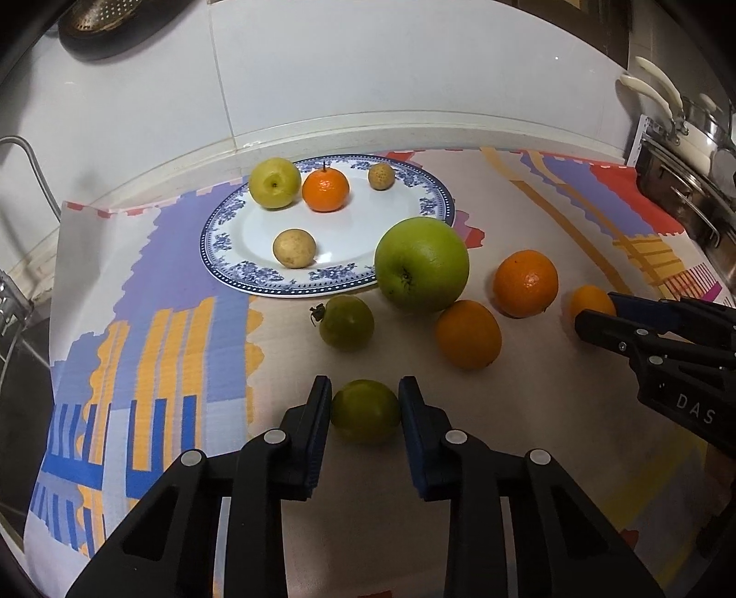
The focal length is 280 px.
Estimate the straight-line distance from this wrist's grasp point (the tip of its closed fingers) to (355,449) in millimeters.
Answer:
30

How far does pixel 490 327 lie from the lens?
125 mm

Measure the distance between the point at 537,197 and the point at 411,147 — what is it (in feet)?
0.543

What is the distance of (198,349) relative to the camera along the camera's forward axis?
154 millimetres

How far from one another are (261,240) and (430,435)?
0.195 m

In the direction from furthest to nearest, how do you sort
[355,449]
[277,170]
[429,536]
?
1. [277,170]
2. [355,449]
3. [429,536]

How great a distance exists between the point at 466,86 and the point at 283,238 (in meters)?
0.314

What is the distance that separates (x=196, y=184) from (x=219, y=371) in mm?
267

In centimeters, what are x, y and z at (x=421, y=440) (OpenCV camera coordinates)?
(1.7, 3.9, 7.8)

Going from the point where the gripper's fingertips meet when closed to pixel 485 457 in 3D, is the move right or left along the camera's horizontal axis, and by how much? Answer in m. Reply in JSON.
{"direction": "right", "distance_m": 0.034}

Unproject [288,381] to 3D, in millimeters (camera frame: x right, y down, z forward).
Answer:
(-40, 36, 140)

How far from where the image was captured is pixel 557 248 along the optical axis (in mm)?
200

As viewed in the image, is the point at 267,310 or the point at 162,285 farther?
the point at 162,285

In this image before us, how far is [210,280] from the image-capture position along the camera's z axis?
192mm

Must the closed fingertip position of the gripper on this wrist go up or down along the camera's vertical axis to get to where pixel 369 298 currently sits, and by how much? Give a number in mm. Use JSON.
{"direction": "up", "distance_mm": 43}

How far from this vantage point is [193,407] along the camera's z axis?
0.130m

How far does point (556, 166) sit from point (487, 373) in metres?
0.384

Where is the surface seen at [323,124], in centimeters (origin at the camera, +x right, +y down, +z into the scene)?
(-4.8, -22.3, 27.9)

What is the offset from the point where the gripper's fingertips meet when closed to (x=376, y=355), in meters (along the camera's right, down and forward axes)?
(0.006, -0.012, 0.017)

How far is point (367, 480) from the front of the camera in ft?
0.354

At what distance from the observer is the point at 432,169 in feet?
0.944

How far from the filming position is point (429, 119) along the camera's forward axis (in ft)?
0.954

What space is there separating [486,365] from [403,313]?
5.8cm

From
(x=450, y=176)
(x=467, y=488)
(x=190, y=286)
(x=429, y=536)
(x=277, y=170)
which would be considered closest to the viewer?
(x=467, y=488)

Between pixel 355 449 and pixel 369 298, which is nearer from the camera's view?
pixel 355 449

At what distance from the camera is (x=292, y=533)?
0.302ft

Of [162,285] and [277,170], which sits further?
[277,170]
